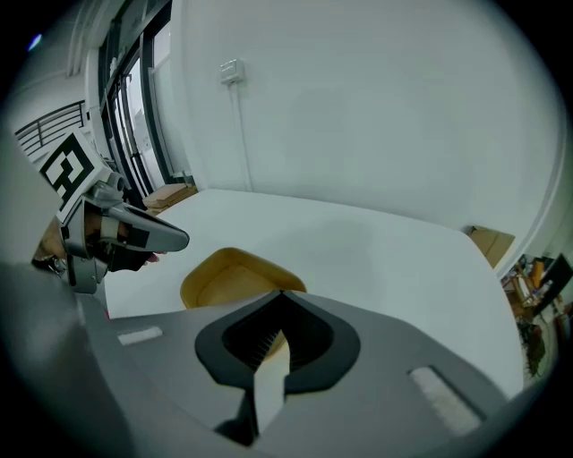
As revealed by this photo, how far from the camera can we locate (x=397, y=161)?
34.2 centimetres

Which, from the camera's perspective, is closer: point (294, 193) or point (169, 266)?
point (169, 266)

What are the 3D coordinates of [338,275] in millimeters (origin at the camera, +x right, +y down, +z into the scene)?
(96, 87, 221)

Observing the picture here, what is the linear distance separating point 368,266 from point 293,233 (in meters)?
0.180

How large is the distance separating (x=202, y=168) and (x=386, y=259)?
2.693 ft

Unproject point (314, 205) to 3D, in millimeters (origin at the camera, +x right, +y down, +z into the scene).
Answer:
(99, -69, 432)

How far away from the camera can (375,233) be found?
0.975ft

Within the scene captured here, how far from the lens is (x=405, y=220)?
324 mm

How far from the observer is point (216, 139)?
0.506 m

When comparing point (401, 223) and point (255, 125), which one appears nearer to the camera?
point (401, 223)

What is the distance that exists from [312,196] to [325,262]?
335 mm

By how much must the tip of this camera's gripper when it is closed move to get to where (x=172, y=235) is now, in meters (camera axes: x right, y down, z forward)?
(-0.126, -0.042, 0.028)

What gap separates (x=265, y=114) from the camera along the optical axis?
397 millimetres

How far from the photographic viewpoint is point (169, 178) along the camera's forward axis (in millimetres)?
1213

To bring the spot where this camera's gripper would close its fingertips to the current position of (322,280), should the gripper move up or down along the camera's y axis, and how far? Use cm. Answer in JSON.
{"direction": "down", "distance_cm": 3.9}

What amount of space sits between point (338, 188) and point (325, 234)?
0.248 meters

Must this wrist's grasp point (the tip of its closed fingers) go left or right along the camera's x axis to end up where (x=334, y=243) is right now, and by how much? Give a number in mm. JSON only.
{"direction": "right", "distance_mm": 116}

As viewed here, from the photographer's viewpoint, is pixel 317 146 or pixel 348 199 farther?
pixel 348 199

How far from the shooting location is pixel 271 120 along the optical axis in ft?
1.324

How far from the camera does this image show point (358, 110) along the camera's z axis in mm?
303

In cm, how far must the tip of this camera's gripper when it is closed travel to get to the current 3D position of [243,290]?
11.2

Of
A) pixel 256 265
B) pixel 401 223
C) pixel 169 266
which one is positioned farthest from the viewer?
pixel 401 223

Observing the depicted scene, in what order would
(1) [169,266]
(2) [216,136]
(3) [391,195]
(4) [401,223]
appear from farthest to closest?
(2) [216,136] → (3) [391,195] → (4) [401,223] → (1) [169,266]

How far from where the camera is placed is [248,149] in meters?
0.496

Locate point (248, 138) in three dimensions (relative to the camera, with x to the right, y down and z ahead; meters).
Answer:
(-0.139, -0.345, 0.467)

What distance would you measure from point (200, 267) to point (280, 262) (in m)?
0.143

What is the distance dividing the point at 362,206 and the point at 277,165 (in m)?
0.363
